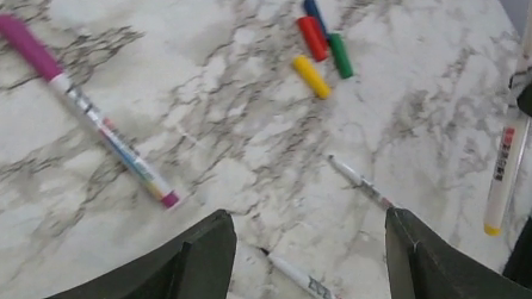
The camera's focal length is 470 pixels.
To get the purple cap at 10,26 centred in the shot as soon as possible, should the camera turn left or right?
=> left
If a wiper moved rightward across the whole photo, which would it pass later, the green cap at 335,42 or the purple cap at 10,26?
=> the green cap
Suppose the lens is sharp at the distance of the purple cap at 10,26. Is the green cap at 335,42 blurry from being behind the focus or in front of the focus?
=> behind the focus
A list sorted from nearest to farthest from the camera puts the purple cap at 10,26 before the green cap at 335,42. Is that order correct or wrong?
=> correct
